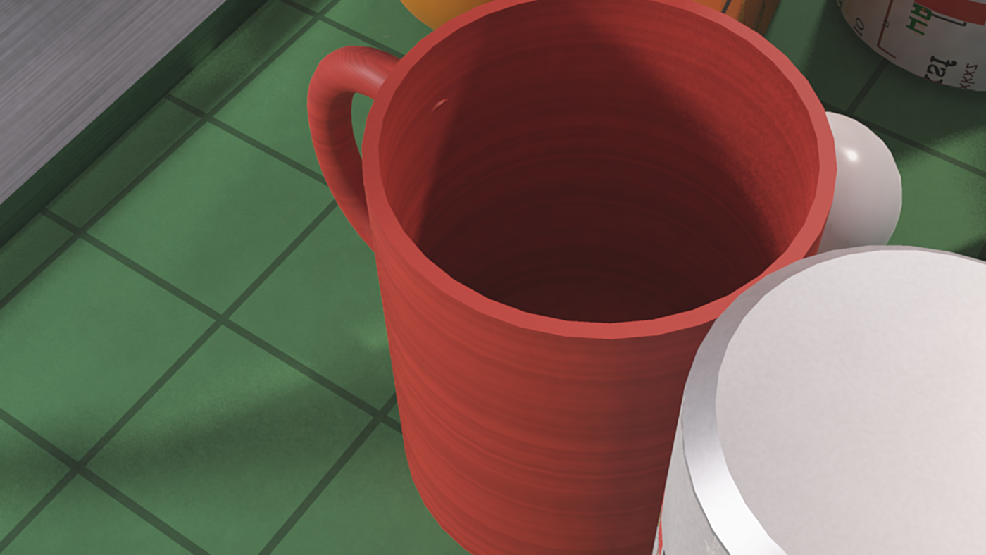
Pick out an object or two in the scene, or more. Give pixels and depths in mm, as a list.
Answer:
- mug [567,223]: 310 mm

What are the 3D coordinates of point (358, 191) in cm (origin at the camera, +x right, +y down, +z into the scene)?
(-3.2, -2.1, 30.3)

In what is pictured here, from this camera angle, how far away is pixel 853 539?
16.0cm

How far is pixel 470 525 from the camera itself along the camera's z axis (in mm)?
278

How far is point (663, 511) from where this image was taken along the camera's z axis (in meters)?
0.197

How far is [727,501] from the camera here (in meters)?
0.165

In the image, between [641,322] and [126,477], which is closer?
[641,322]

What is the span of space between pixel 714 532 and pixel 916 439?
3.0 cm

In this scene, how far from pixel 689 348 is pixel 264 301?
0.506 feet

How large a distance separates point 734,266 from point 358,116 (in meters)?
0.134

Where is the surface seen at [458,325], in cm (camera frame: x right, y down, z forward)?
(-0.6, 0.8, 21.5)

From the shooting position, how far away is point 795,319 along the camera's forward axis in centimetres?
17.9

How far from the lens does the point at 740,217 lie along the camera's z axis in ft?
0.907

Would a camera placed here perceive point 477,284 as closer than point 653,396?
No

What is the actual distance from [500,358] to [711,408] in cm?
5.2

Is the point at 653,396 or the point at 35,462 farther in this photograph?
the point at 35,462

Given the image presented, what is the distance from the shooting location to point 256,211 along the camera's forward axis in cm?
35.1

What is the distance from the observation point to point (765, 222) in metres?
0.265
